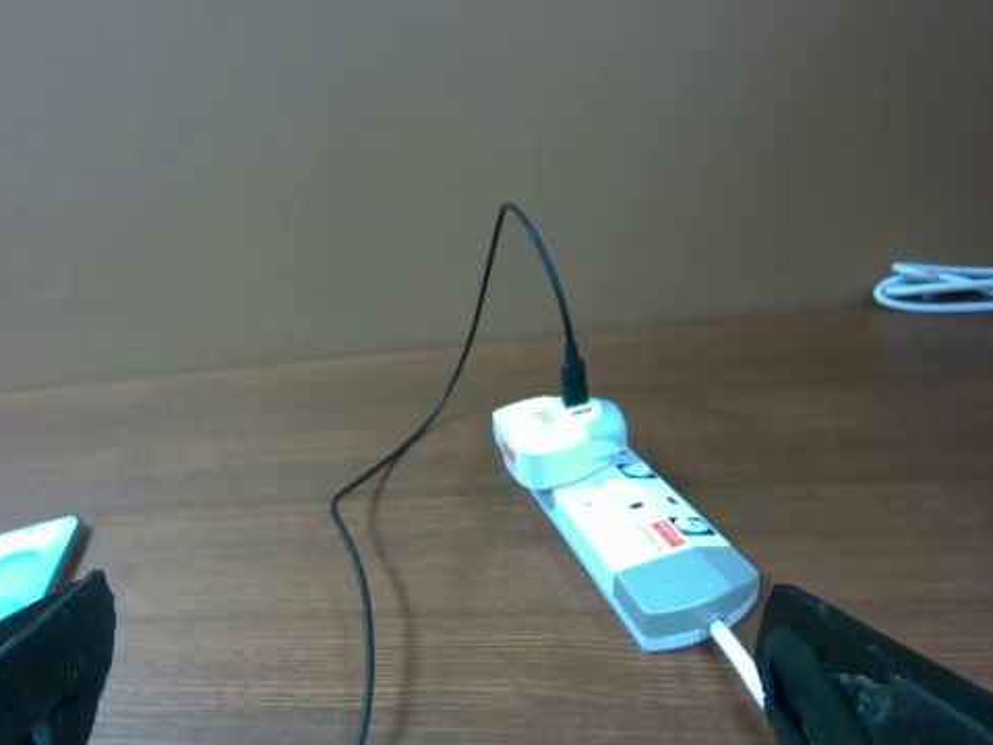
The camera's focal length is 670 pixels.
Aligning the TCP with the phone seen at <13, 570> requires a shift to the left.
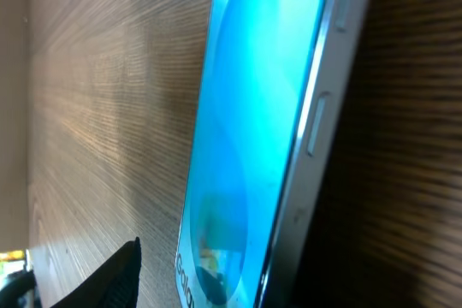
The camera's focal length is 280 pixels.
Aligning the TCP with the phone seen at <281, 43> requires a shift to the right.
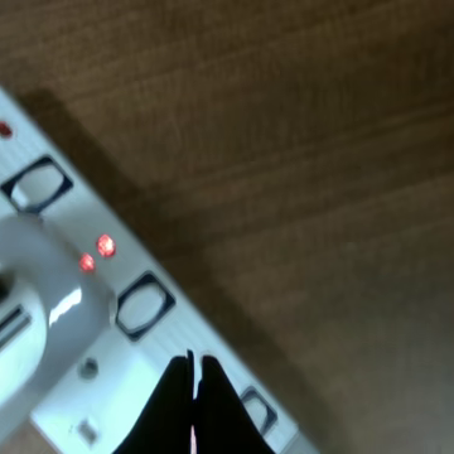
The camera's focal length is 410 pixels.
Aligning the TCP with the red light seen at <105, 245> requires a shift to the left.
